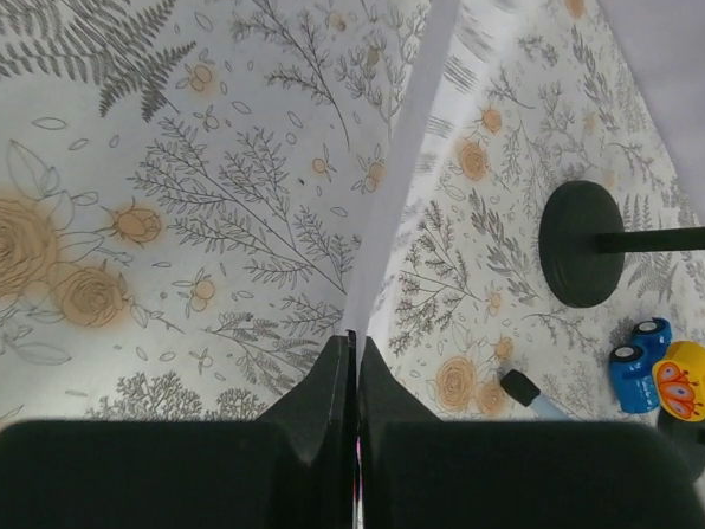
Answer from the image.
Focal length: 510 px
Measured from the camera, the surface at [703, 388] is 41.1 cm away.
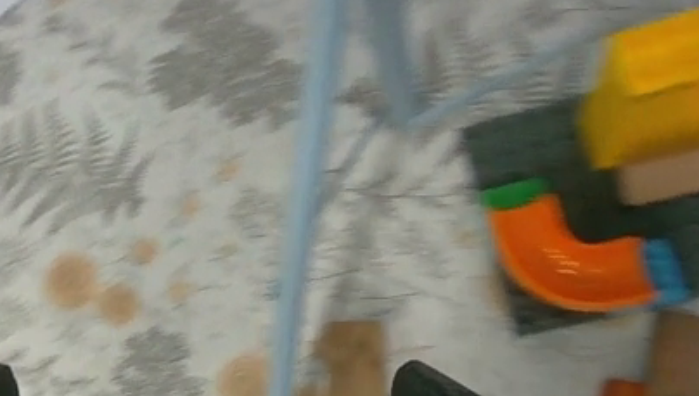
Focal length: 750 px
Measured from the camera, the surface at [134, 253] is 48.4 cm away.
